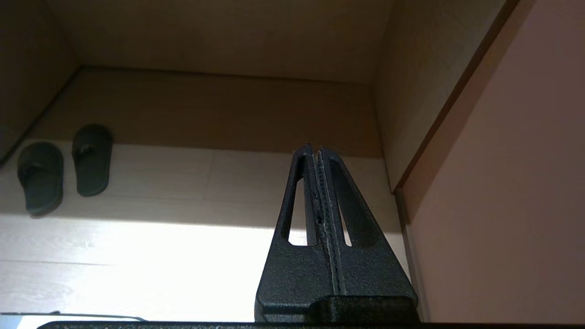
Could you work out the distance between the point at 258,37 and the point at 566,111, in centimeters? approximately 91.8 centimeters
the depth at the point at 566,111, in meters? approximately 0.363 meters
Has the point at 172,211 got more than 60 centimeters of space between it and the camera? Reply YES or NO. YES
